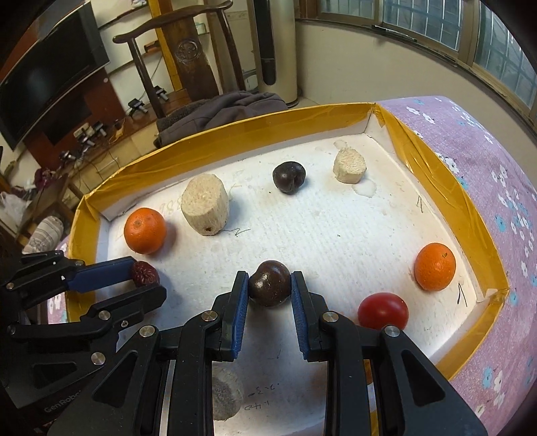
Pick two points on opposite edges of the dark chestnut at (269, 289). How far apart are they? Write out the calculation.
Physical size ≈ 2.8 cm
Edges: (269, 260), (269, 307)
Apparent size = 307 - 260 = 47 px
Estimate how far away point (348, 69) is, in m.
1.093
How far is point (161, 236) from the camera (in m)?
0.137
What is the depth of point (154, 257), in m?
0.145
